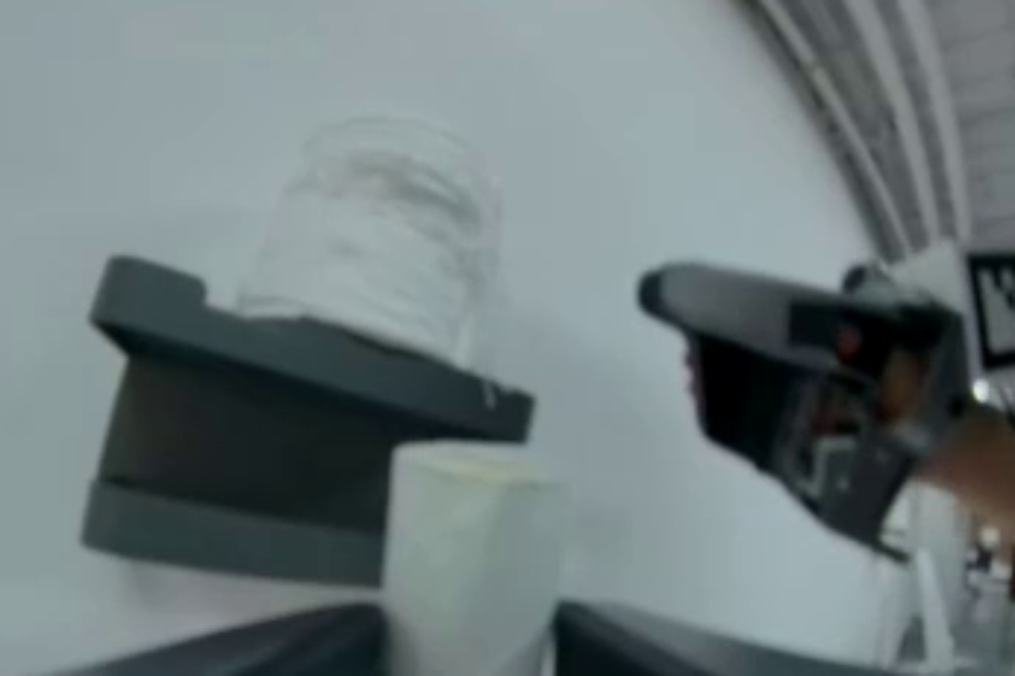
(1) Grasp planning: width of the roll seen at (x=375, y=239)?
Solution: Looks like 90 mm.
